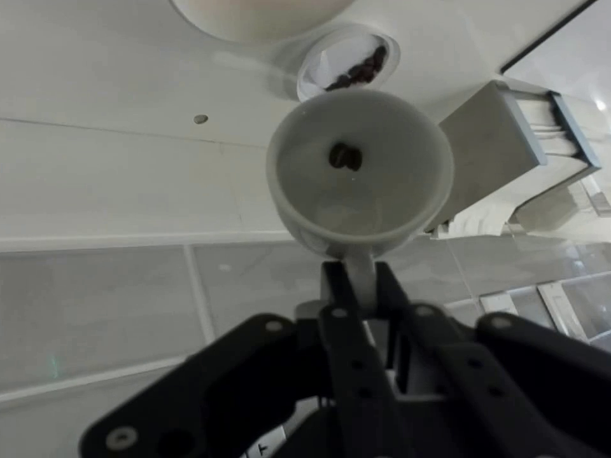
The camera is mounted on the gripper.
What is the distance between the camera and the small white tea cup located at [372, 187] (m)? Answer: 0.205 m
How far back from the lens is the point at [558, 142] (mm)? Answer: 557 mm
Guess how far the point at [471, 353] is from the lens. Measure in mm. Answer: 104 mm
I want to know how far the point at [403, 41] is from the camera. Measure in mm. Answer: 413 mm
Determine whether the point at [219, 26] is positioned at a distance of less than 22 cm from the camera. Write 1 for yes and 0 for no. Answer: 0
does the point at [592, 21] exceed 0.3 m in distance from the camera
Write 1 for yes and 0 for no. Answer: 1
